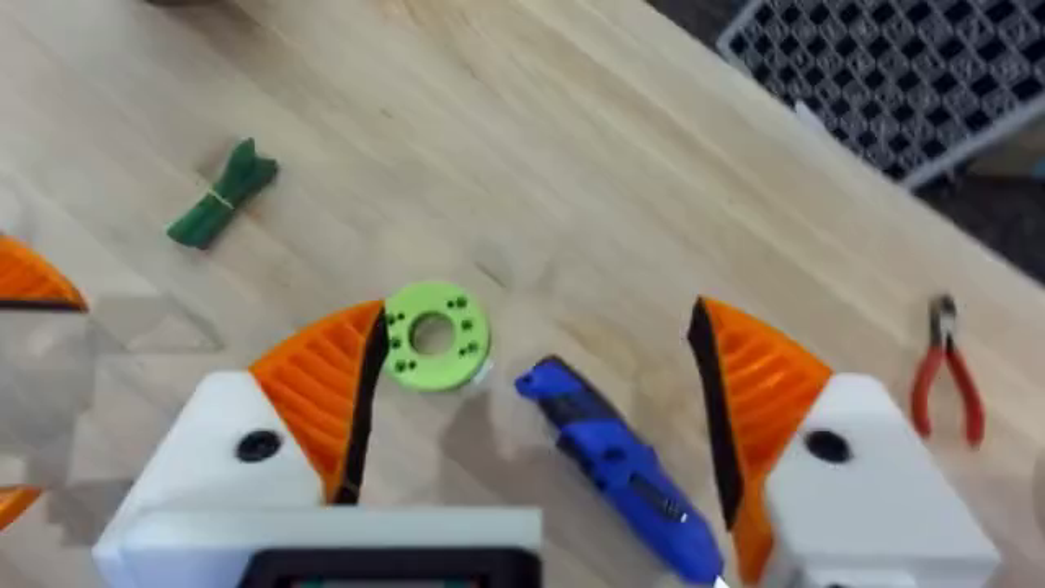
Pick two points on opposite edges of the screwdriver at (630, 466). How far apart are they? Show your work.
Real size ~ 5.2 cm
Edges: (601, 493), (652, 447)
Size in the image = sqrt((652 - 601)**2 + (493 - 447)**2) = 69 px
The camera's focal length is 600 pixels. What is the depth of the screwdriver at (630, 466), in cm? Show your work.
Depth = focal length * real size / size in the image = 600 * 5.2 / 69 = 45.2 cm
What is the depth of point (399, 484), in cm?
46.0
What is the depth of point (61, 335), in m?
0.464
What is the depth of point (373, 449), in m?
0.464
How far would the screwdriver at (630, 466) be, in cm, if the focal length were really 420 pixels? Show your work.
Depth = focal length * real size / size in the image = 420 * 5.2 / 69 = 31.7 cm
